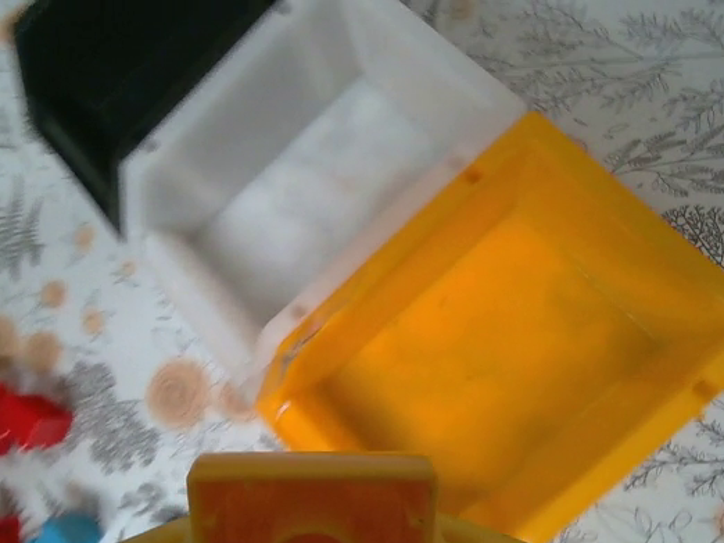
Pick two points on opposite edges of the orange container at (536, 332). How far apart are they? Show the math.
Physical span ~ 12.3 cm
Opposite edges: (394, 237), (619, 480)
Span in pixels = sqrt((619 - 394)**2 + (480 - 237)**2) = 331 px
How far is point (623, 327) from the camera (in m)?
0.263
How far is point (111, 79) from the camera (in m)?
0.357
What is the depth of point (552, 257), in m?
0.275
